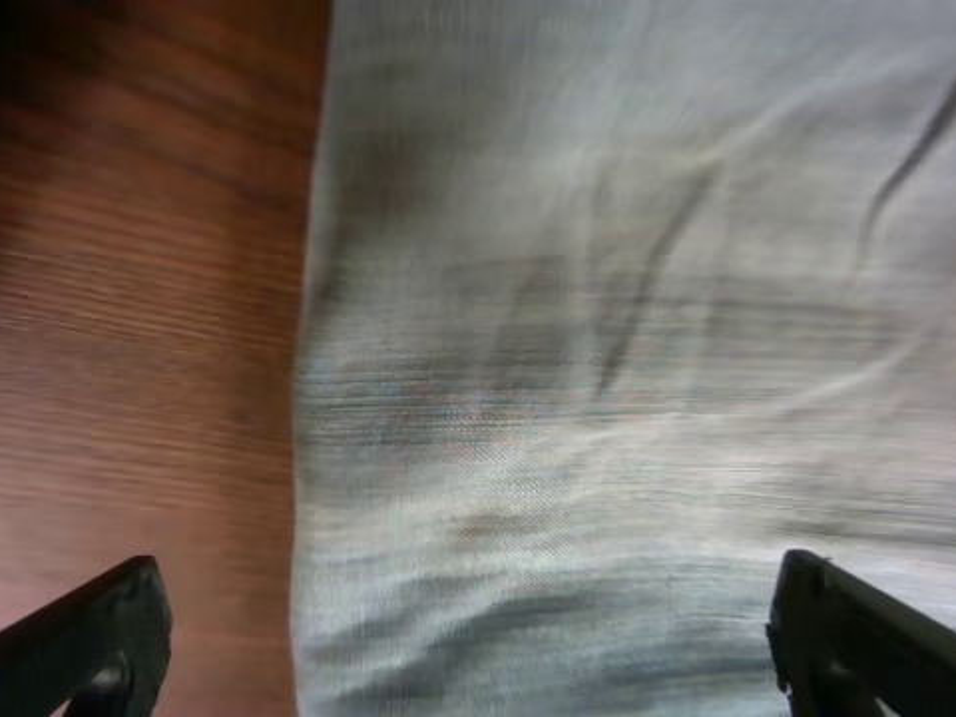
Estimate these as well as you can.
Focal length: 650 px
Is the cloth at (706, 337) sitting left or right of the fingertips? right
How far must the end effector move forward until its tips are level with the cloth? approximately 7.7 cm
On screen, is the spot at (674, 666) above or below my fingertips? below
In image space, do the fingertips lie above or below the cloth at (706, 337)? below
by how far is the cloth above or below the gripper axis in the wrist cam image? up: 0.6 cm
